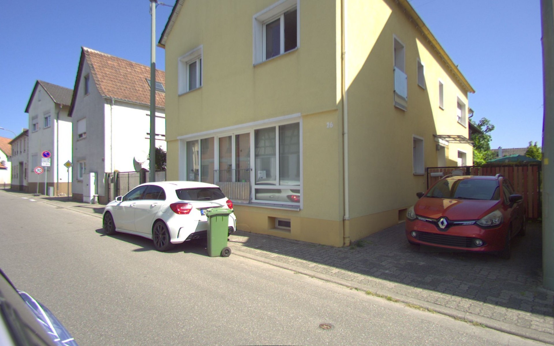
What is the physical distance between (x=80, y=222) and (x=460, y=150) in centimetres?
1799

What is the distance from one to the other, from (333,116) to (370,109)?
1560 millimetres

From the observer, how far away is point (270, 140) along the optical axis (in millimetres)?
7974

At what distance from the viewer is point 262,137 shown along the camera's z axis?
813cm

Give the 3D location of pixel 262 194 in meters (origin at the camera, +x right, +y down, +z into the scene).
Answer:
(-0.34, 0.69, 9.12)

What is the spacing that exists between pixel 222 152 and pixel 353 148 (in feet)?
14.8

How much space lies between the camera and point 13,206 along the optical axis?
1573 cm

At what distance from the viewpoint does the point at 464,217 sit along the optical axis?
4.97m

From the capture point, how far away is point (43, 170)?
80.5 feet

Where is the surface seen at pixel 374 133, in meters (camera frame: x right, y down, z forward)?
(2.56, -0.94, 7.25)

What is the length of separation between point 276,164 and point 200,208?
2519 mm

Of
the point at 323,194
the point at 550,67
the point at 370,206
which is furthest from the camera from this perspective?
the point at 370,206

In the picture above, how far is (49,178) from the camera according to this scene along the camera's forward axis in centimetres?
2509

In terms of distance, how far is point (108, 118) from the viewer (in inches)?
638

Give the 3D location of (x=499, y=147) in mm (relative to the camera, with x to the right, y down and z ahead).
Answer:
(47532, -5041, 60335)

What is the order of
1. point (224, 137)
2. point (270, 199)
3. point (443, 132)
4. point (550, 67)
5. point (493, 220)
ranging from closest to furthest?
1. point (550, 67)
2. point (493, 220)
3. point (270, 199)
4. point (224, 137)
5. point (443, 132)

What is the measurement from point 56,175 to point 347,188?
27336mm

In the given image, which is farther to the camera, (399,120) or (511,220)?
(399,120)

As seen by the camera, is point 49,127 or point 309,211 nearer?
point 309,211

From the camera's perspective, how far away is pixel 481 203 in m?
5.20

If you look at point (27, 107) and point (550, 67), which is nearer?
point (550, 67)

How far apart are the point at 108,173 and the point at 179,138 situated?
8127mm

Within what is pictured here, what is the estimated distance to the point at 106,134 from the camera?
1615 cm
